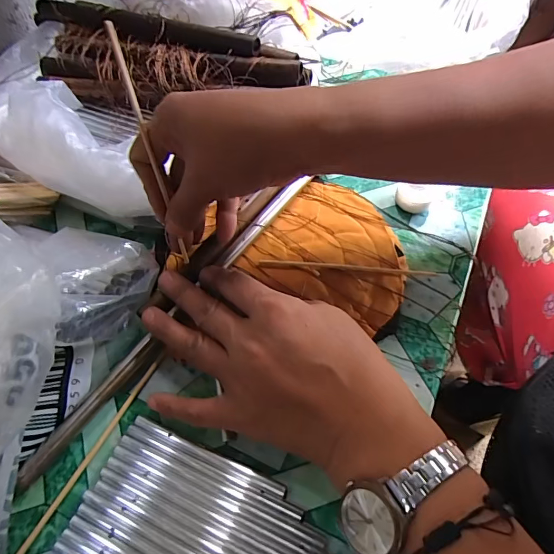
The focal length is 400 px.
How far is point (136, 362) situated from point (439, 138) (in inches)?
8.77

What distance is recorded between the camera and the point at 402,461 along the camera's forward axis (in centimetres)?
18.5

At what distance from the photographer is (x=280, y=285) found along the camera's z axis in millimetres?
286

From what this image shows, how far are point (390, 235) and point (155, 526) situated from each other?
24.5cm

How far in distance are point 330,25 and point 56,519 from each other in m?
0.622

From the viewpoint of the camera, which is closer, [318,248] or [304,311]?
[304,311]

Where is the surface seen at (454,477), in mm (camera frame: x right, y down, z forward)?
(78, 89, 179)

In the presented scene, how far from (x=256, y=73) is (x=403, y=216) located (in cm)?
16.7

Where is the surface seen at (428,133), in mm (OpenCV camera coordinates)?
(79, -75, 211)

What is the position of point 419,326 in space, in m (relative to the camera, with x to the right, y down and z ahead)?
(0.096, 0.033, 0.272)

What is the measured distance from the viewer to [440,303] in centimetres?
28.1

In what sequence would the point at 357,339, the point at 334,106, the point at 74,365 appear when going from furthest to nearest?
the point at 74,365 > the point at 357,339 > the point at 334,106

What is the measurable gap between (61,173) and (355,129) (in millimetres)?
202

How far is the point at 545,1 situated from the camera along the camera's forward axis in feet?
1.606

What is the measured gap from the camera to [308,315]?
0.717ft

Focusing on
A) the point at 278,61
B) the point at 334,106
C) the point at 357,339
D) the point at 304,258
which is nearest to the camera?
the point at 334,106

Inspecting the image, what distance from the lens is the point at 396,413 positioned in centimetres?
20.0

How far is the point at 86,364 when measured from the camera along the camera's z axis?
0.258m

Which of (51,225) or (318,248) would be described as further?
(51,225)

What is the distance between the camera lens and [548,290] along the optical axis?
40.4cm

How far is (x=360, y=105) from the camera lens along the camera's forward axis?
202 mm

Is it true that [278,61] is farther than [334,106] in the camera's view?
Yes

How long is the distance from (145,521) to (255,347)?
0.364 feet
